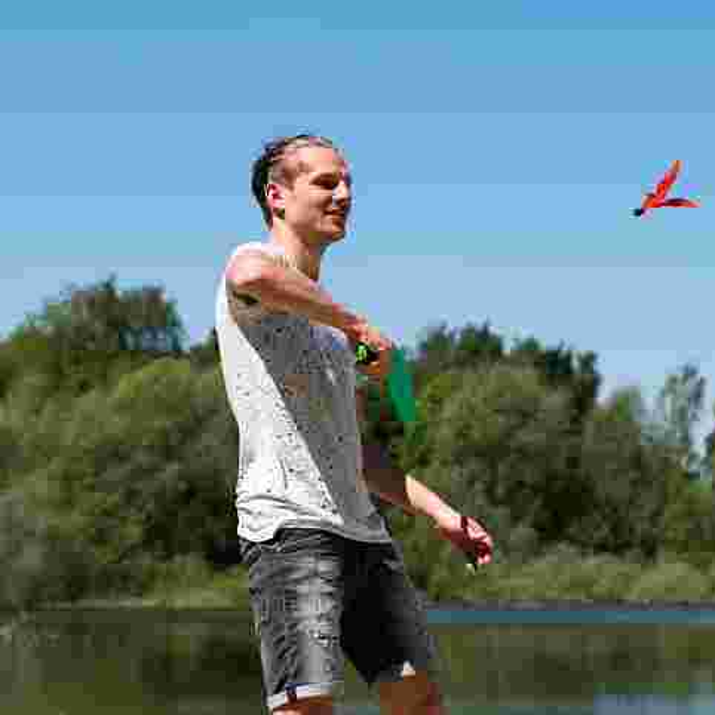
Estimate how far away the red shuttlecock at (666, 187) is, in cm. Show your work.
Edge pixels: (632, 214), (699, 203)
Real span ≈ 22.5 cm
Span in the image = √((699 − 632)² + (214 − 203)²) = 68 px
Focal length ≈ 1930 px
Depth = focal length × real span / span in the image = 1930 × 22.5 / 68 = 638.6 cm
